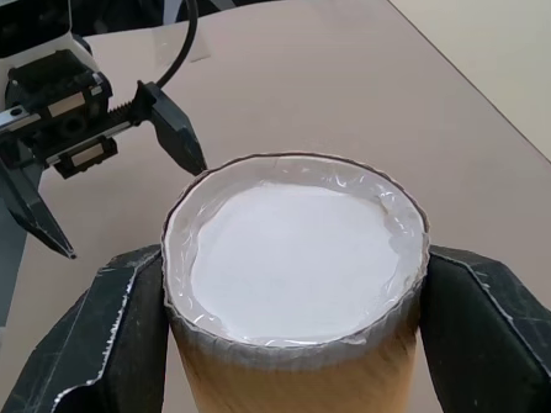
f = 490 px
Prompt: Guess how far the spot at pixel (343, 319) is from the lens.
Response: It's about 0.083 meters away.

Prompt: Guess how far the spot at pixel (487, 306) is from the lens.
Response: It's about 0.072 meters away.

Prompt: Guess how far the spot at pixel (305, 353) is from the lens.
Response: It's about 0.079 meters away.

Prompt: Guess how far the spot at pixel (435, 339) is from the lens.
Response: It's about 0.094 meters away.

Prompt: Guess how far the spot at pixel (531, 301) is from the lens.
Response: It's about 0.071 meters away.

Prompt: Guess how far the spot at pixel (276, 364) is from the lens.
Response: It's about 0.081 meters away.

